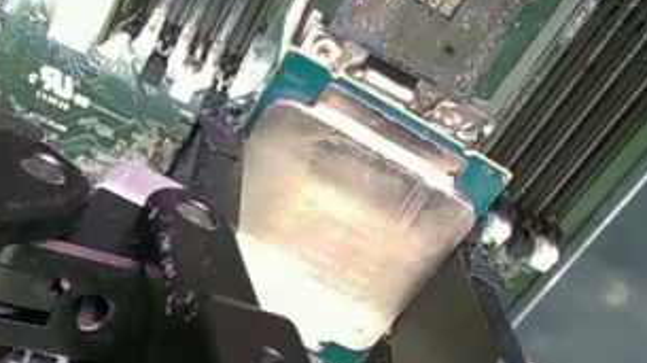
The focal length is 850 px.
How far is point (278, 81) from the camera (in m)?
0.134
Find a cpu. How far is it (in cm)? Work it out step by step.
Location: (348, 223)
Edges: (242, 157), (432, 274)
Size in the image = √((432 − 242)² + (274 − 157)²) = 223 px
True size ≈ 4.0 cm
Distance = focal length × true size ÷ size in the image = 850 × 4.0 ÷ 223 = 15.2 cm
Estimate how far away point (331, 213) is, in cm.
14.4
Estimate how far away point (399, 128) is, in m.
0.140
